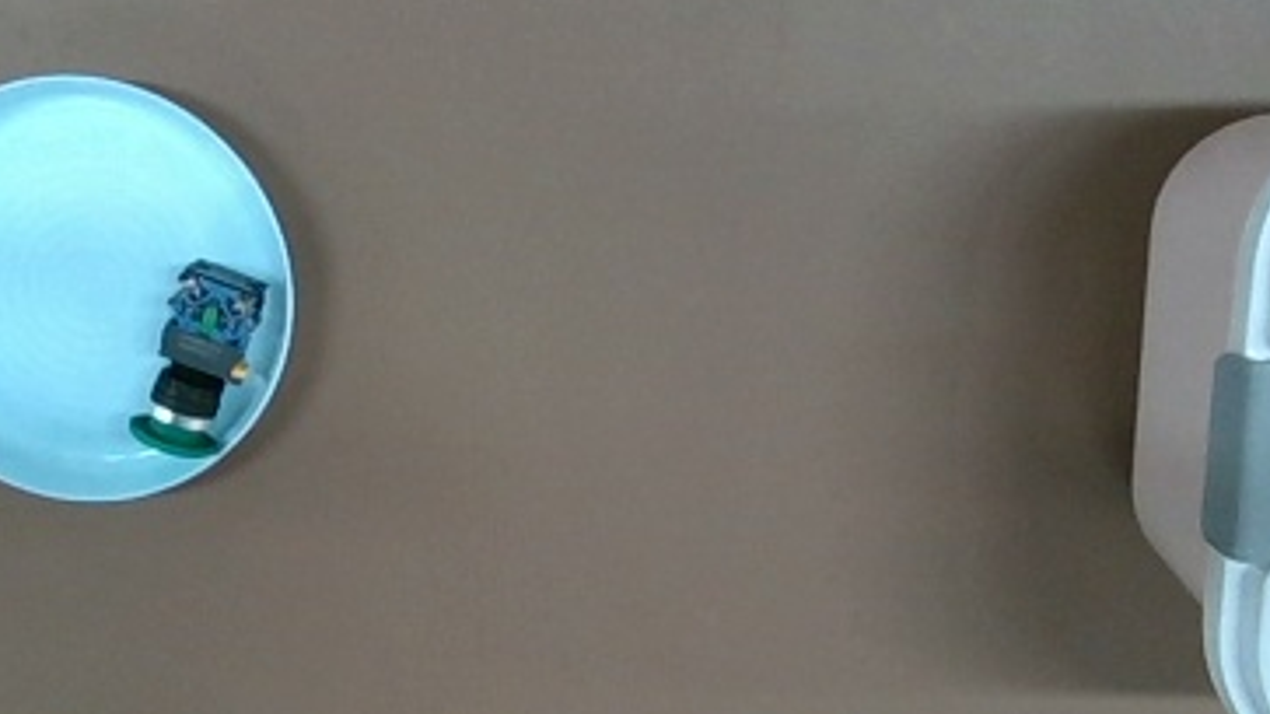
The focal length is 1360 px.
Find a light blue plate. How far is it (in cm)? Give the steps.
Location: (40, 218)
Endpoints: (80, 78), (80, 498)
Span in the image = 498 - 78 = 420 px
Physical span ≈ 18.3 cm
Distance from the camera = focal length · physical span / span in the image = 1360 · 18.3 / 420 = 59.3 cm
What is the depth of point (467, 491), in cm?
59.9
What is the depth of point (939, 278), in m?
0.566
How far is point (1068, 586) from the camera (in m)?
0.586
